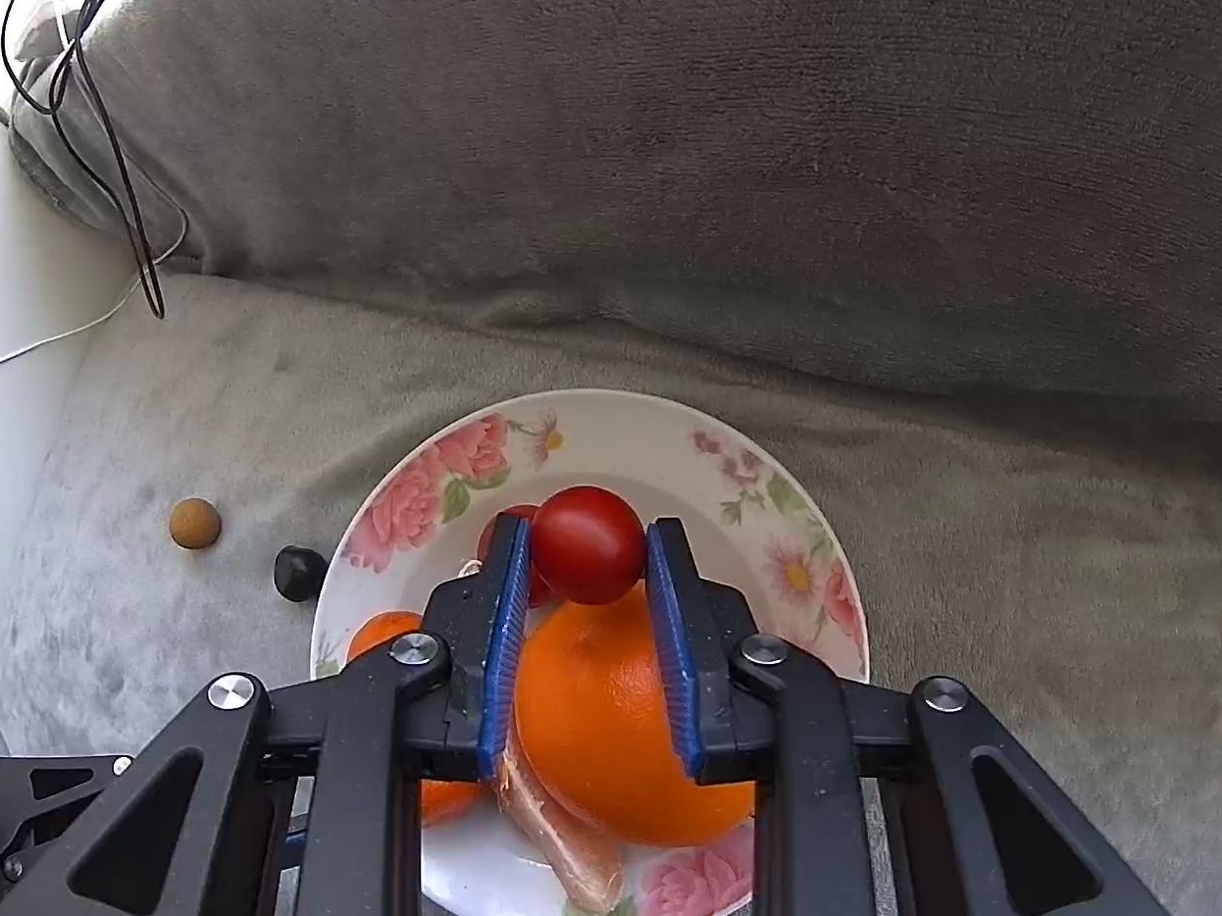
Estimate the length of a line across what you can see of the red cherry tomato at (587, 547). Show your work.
Real size ≈ 2.4 cm
Endpoints: (587, 486), (587, 604)
Size in pixels = 604 − 486 = 118 px
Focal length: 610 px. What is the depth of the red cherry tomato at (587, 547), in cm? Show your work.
Distance = focal length × real size ÷ size in pixels = 610 × 2.4 ÷ 118 = 12.4 cm
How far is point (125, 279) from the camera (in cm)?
44.0
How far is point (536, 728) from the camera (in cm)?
13.2
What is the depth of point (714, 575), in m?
0.175
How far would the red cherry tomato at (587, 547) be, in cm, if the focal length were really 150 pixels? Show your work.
Distance = focal length × real size ÷ size in pixels = 150 × 2.4 ÷ 118 = 3.1 cm
